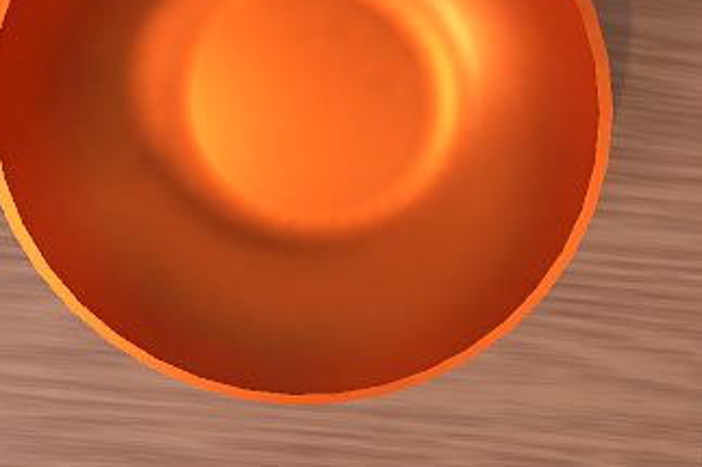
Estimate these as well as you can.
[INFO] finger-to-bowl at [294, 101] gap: 135 mm.
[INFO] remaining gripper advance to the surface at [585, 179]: 104 mm.
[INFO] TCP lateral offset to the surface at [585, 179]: Right by 56 mm.
